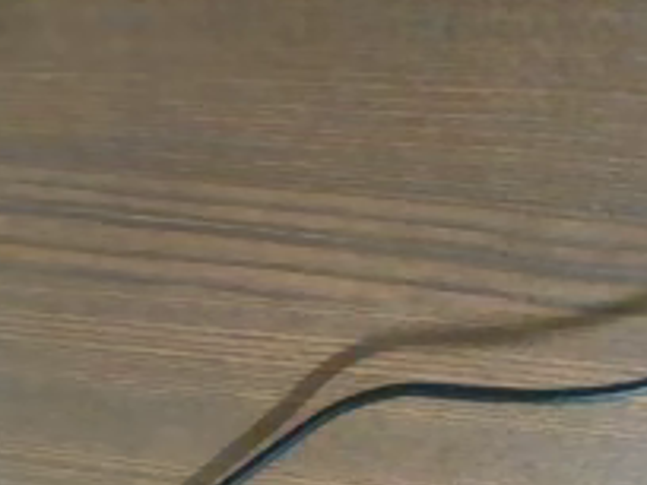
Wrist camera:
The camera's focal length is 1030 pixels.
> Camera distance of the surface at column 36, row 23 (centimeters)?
About 37 cm
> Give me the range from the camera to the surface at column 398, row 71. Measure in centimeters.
About 35 cm
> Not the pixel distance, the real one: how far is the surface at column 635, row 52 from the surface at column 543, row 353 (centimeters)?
About 10 cm
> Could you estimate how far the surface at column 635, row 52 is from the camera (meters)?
About 0.35 m
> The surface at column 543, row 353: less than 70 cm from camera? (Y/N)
Y
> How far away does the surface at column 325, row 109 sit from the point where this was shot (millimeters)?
About 357 mm
